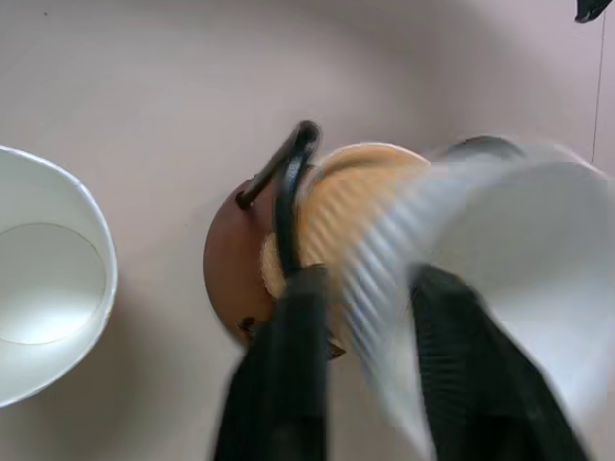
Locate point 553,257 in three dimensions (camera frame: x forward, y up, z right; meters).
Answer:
(0.121, -0.008, 0.070)

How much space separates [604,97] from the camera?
14.66 inches

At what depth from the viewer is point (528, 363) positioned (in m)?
0.07

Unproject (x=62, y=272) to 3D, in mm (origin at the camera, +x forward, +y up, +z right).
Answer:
(196, -19, -109)

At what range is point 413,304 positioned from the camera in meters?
0.09

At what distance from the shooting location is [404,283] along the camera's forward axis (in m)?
0.09

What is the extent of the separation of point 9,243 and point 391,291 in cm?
17.8

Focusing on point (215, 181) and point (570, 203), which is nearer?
point (570, 203)

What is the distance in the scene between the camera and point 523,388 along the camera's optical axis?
64 millimetres

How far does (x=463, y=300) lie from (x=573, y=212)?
5.6cm

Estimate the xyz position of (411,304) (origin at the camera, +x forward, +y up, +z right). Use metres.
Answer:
(0.089, -0.015, 0.021)

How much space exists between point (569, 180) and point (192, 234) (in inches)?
6.63

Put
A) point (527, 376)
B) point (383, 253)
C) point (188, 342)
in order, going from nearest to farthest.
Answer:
point (527, 376)
point (383, 253)
point (188, 342)

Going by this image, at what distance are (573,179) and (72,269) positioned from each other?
197 mm

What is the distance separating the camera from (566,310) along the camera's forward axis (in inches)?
4.82

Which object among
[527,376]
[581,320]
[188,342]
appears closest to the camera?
[527,376]

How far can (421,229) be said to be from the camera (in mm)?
89

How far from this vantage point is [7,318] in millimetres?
187

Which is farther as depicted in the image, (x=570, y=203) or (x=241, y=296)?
(x=241, y=296)

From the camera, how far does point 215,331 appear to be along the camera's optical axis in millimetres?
223

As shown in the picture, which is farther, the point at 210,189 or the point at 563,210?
the point at 210,189

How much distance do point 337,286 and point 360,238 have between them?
0.040ft

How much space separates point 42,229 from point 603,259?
214mm
